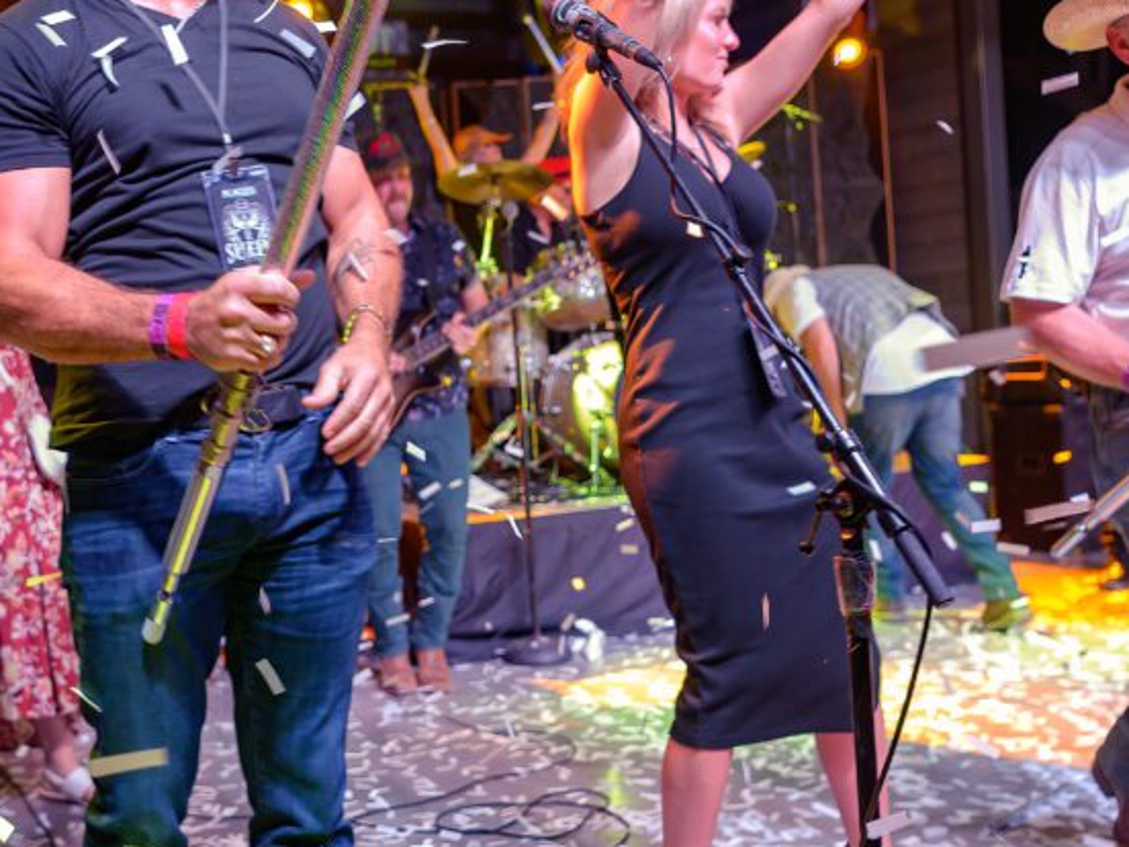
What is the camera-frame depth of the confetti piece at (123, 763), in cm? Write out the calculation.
Opposite edges: (87, 768), (169, 757)
Physical size across the line of sight ≈ 9.9 cm
Size in pixels = √((169 - 87)² + (768 - 757)²) = 83 px
Focal length ≈ 1480 px
Depth = focal length · physical size / size in pixels = 1480 · 9.9 / 83 = 176.5 cm
